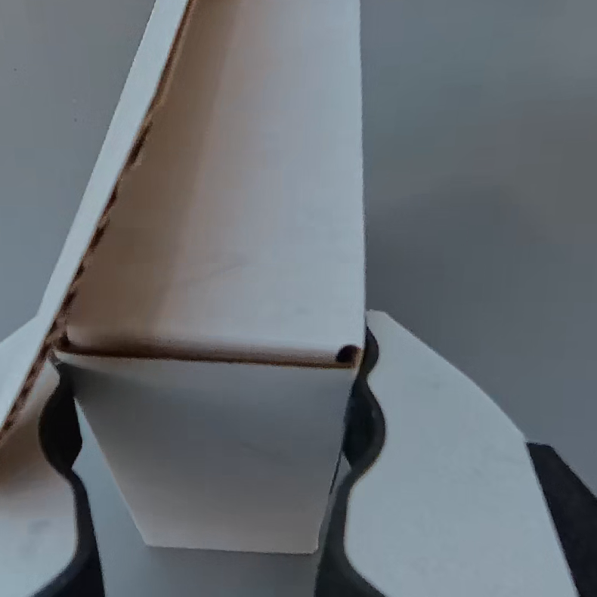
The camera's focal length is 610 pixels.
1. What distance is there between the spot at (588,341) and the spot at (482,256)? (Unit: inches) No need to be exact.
around 2 in
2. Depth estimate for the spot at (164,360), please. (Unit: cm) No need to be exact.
around 10 cm
